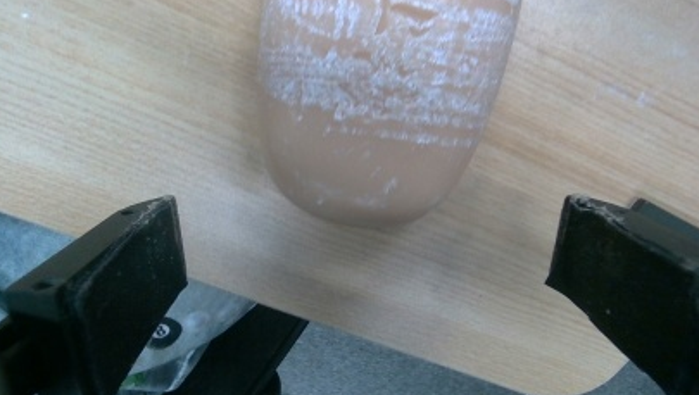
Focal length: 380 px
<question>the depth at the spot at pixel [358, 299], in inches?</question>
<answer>Somewhere near 5.2 in.</answer>
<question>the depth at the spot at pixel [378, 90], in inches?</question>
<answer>Somewhere near 3.2 in.</answer>
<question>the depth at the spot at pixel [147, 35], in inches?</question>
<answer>Somewhere near 4.1 in.</answer>
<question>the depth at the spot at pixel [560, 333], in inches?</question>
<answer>Somewhere near 5.4 in.</answer>
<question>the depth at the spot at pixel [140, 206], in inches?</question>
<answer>Somewhere near 3.1 in.</answer>
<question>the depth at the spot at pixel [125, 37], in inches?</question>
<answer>Somewhere near 4.1 in.</answer>
